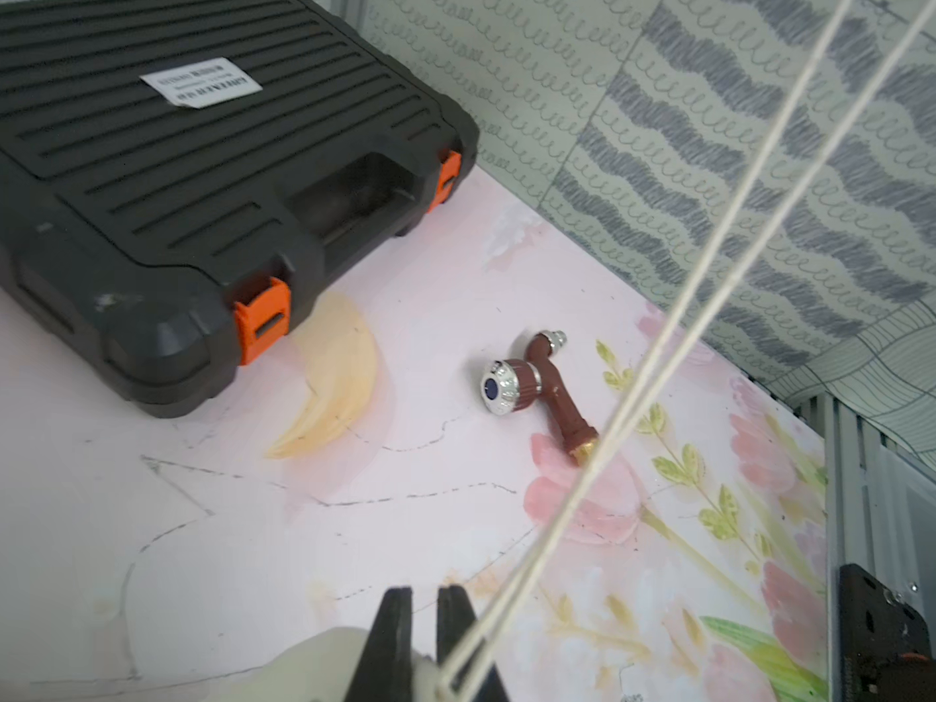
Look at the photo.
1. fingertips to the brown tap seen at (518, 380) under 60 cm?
Yes.
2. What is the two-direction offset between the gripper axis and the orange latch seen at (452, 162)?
Right: 2.6 cm, up: 5.6 cm.
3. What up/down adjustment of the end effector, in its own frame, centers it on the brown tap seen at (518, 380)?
Down: 6.9 cm.
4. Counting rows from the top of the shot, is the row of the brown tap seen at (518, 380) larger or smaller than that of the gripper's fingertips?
Smaller.
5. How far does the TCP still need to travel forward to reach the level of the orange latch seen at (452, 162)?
36.7 cm.
